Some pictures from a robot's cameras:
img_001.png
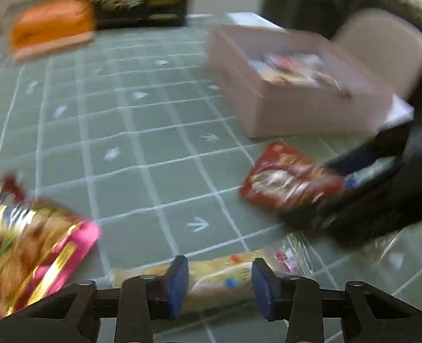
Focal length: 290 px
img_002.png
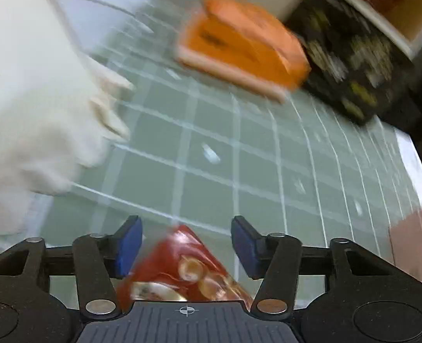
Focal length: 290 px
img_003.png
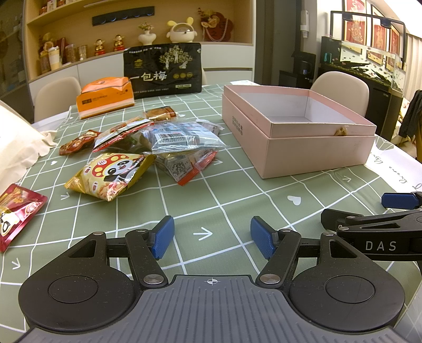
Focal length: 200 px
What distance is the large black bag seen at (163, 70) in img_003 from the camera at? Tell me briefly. Roughly 506 millimeters from the viewpoint.
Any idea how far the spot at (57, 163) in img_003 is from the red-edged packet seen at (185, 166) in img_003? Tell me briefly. About 219 millimeters.
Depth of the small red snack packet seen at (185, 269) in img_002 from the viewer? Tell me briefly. Approximately 159 millimeters.
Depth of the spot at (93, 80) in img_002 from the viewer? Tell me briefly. Looks like 193 millimeters.
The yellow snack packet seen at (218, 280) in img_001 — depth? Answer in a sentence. The camera is 152 millimeters from the yellow snack packet seen at (218, 280) in img_001.
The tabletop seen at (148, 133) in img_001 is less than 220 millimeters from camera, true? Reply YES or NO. NO
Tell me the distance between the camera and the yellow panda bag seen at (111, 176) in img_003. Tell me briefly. About 179 millimeters from the camera.
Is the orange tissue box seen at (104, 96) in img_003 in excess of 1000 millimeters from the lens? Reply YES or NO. NO
